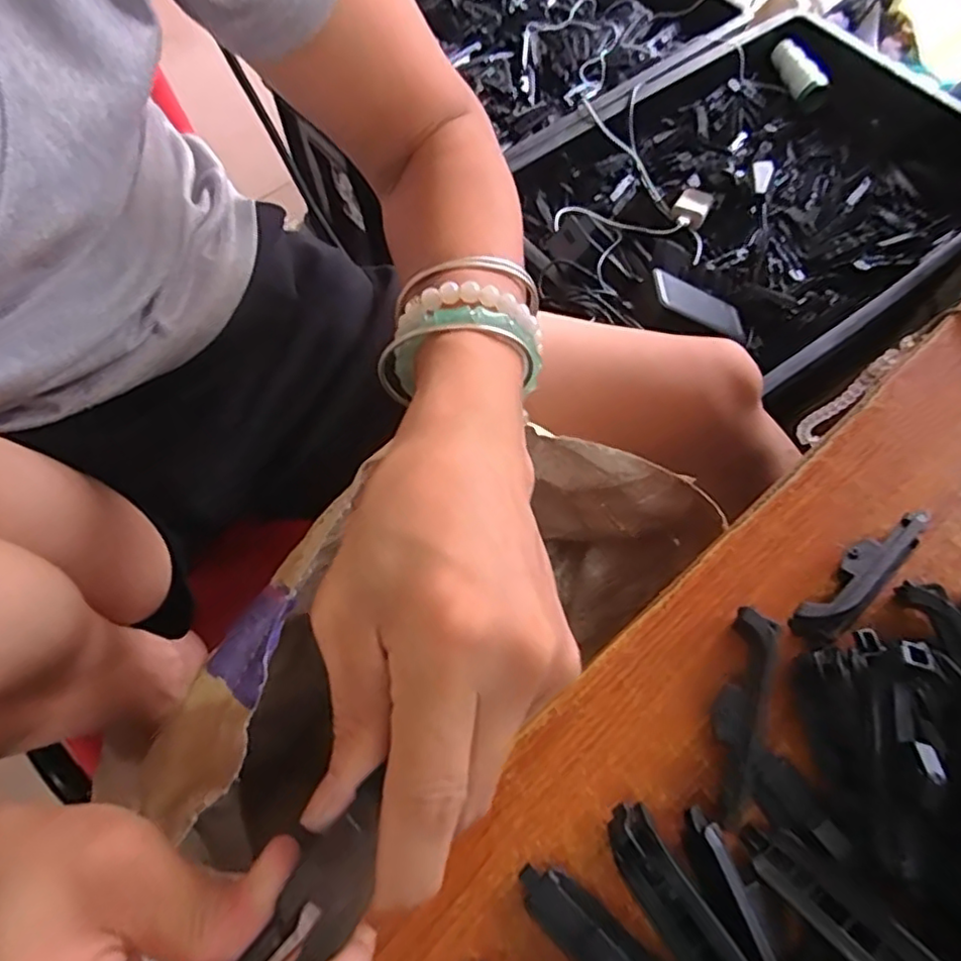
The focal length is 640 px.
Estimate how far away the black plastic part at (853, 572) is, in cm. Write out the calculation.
Edges: (921, 512), (808, 643)
Actual size: about 6.8 cm
Size in the image = sqrt((921 - 808)^2 + (643 - 512)^2) = 173 px
Depth = focal length * actual size / size in the image = 640 * 6.8 / 173 = 25.2 cm
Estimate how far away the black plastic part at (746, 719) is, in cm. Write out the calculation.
Edges: (758, 610), (724, 828)
Actual size: about 8.0 cm
Size in the image = sqrt((758 - 724)^2 + (828 - 610)^2) = 221 px
Depth = focal length * actual size / size in the image = 640 * 8.0 / 221 = 23.2 cm
